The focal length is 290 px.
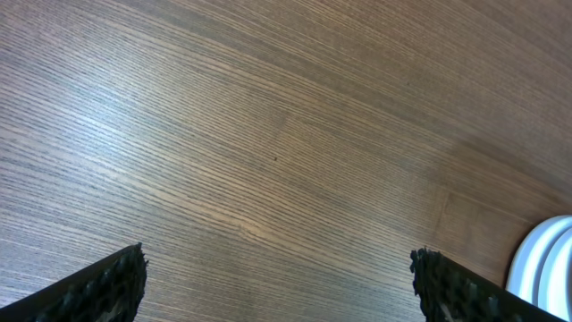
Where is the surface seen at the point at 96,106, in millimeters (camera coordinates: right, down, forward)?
(-127, -37, 193)

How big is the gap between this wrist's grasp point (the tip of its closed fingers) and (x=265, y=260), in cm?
12.5

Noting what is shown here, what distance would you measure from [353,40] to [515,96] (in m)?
0.182

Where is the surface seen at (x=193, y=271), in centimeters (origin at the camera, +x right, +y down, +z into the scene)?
(-6.5, 7.6, 20.0)

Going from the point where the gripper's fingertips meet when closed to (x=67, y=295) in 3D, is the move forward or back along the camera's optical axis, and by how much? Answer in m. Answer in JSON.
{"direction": "back", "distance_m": 0.033}

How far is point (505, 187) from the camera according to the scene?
0.276 m

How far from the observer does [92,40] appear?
7.70 inches

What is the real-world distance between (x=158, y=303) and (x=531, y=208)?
1.123 ft

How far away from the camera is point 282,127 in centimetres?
22.5

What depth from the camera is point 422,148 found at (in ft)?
0.839

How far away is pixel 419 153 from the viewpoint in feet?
0.835

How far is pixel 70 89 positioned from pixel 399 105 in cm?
25.0

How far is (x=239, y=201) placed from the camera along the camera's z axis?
0.212m

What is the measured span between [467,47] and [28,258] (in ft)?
1.276

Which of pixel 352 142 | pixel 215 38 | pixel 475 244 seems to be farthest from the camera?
pixel 475 244

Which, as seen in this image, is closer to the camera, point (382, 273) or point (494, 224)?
point (382, 273)

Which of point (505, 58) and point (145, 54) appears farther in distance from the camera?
point (505, 58)

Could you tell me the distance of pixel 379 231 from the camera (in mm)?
238

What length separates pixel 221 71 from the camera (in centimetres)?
21.6

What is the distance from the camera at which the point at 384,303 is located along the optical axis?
23.4 cm

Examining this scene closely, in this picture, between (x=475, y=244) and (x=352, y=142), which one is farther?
(x=475, y=244)

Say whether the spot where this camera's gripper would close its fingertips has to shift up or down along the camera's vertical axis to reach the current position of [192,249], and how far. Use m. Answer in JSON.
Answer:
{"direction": "down", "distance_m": 0.027}

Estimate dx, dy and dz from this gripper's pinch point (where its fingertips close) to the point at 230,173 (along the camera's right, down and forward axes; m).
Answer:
(-0.040, -0.025, 0.116)

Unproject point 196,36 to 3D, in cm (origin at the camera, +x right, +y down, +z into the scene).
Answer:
(-6.7, -9.3, 21.4)

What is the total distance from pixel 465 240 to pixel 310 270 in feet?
0.487

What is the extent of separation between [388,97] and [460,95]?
0.079 metres

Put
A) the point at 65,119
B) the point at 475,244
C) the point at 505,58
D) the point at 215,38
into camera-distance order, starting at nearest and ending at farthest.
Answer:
the point at 65,119
the point at 215,38
the point at 475,244
the point at 505,58
